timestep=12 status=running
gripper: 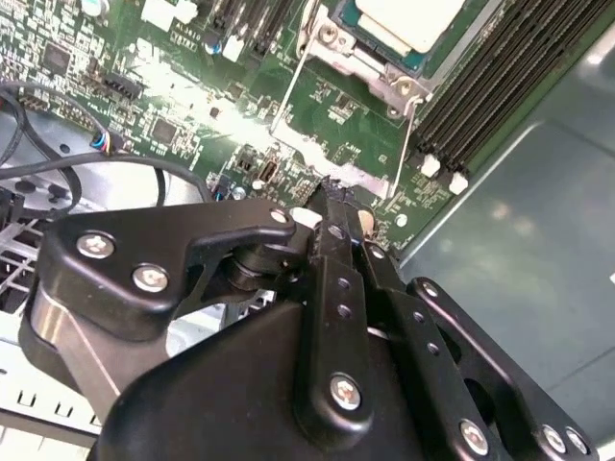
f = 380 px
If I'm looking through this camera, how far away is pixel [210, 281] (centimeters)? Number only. 10.5
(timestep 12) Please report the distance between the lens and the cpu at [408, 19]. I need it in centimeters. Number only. 17.0
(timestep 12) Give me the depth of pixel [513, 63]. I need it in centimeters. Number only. 18.8
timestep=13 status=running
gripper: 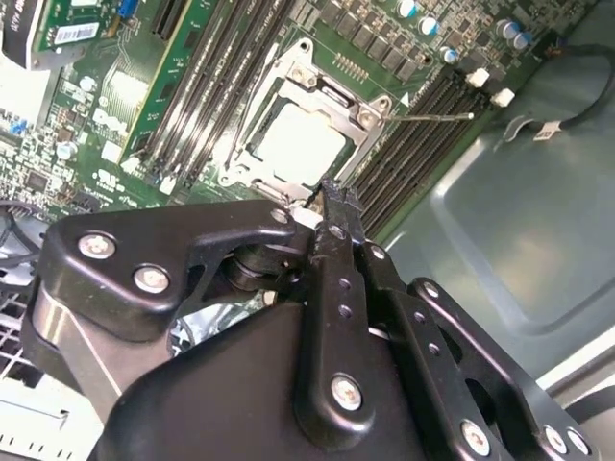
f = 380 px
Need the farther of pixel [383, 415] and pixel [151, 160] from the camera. pixel [151, 160]
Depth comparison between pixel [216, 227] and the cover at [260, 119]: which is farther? cover at [260, 119]
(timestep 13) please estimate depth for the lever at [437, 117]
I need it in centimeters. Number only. 22.7
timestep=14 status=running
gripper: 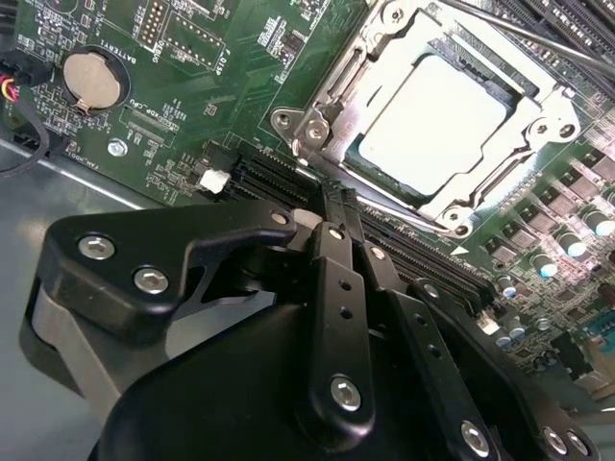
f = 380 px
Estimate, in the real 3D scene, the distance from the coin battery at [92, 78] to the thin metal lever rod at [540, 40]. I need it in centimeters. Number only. 15.6
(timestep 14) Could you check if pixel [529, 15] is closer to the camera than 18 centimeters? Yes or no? yes
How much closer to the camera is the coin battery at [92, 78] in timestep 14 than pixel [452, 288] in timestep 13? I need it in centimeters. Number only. 6.5
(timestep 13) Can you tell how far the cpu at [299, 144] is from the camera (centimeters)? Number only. 22.8
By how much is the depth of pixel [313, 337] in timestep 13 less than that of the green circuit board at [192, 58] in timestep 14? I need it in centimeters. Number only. 6.3
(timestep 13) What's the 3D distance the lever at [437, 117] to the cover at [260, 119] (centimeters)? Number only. 10.5
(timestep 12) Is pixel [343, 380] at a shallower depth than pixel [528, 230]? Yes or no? yes
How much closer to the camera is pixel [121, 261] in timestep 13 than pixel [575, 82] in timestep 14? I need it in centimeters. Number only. 6.5
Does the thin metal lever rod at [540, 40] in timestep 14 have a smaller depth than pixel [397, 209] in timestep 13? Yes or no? yes
